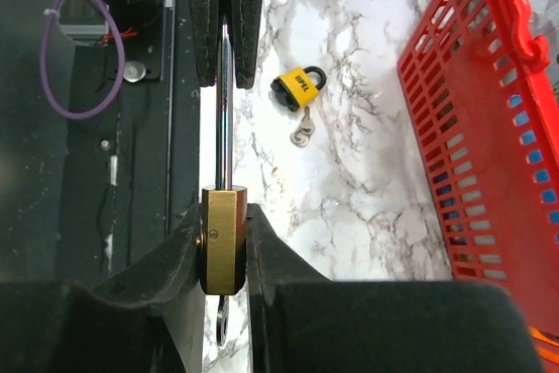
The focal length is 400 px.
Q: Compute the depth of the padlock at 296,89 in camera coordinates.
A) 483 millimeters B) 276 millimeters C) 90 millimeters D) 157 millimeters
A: A
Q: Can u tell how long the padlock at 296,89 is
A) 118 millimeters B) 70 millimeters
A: B
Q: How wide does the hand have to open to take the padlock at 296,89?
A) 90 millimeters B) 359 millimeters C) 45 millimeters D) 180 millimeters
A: C
